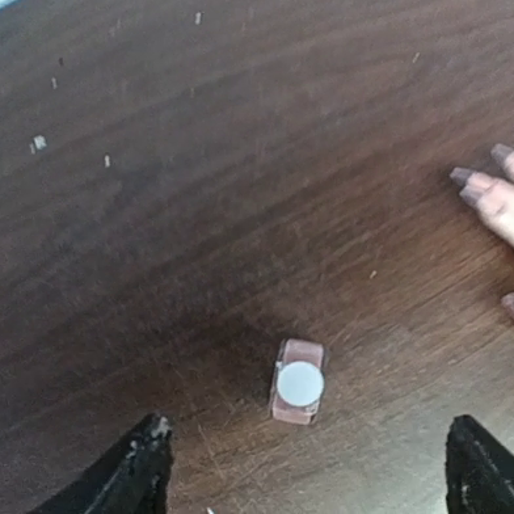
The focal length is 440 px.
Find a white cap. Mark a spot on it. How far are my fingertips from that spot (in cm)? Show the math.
Where the fingertips would meet: at (310, 440), depth ~ 9.3 cm
White cap: at (300, 382), depth ~ 16.2 cm
Ahead = object depth - fingertip depth = 16.2 - 9.3 = 6.9 cm
Right of the fingertips ~ -0.3 cm
Down from the fingertips ~ 1.3 cm
Total distance = sqrt(ahead**2 + right**2 + down**2) = sqrt(6.9**2 + (-0.3)**2 + 1.3**2) = 7.0 cm
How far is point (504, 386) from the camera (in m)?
0.205
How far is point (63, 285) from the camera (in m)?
0.216
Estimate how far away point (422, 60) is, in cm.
28.0
